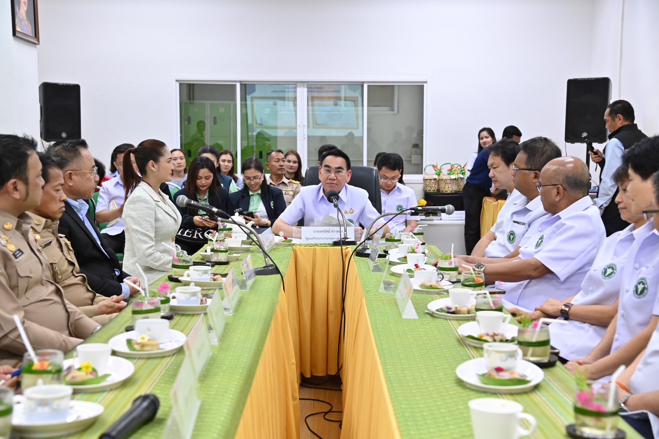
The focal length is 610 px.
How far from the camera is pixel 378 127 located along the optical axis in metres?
7.93

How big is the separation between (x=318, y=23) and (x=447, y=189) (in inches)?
104

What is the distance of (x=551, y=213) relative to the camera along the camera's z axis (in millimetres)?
2699

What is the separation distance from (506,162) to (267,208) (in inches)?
82.0

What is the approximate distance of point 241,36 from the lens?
765 cm

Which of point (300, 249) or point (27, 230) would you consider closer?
point (27, 230)

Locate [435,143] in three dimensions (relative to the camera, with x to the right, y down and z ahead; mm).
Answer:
(1352, -972, 7844)

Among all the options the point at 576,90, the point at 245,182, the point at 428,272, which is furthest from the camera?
the point at 576,90

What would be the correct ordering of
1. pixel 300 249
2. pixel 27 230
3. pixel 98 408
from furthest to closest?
pixel 300 249
pixel 27 230
pixel 98 408

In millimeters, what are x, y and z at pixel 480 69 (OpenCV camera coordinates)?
(1902, -1900, 7738)

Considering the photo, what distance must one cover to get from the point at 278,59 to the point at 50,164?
5692mm

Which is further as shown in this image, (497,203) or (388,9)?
(388,9)

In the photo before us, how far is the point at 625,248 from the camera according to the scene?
202cm

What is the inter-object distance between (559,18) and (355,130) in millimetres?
2890

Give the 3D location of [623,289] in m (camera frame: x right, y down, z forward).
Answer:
(0.90, 0.21, 1.87)

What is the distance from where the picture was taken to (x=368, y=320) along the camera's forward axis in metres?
1.92

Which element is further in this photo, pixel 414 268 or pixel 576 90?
pixel 576 90

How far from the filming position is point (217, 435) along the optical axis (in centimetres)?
110

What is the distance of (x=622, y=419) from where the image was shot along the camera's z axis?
1152 millimetres

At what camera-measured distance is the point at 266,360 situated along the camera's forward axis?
1.74 metres

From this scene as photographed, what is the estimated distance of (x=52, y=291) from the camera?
2.02 metres

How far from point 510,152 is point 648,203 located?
171cm

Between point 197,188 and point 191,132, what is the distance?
339 centimetres
